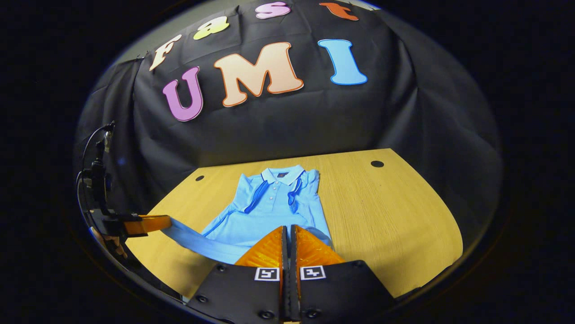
### Where along the depth axis is the spot at [187, 129], counting from the camera?
55.6 cm

### Where along the depth axis is the spot at [181, 213], counting from the camera?
40.3 cm

### Where along the depth axis is the spot at [389, 219], counting from the camera?
26.5 cm

### Where along the depth axis is the spot at [373, 183], counting from the camera?
40.3 cm

### Where along the depth axis is the spot at [255, 140], counting from the camera?
63.8 cm

